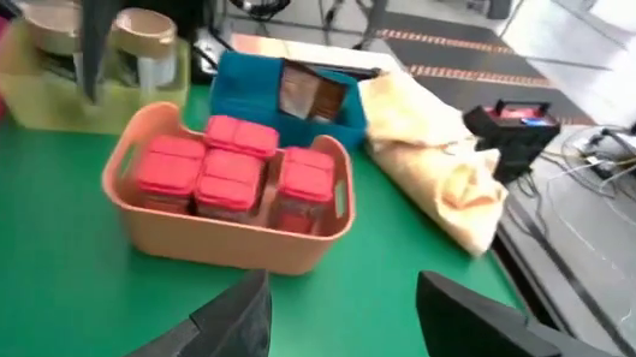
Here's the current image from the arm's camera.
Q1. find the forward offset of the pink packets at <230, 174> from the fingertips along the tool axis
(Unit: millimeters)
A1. 221 mm

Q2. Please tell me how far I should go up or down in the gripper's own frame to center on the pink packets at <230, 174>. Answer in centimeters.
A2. 2.4 cm down

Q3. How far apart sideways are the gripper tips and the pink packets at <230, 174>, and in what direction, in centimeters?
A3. 7.8 cm left

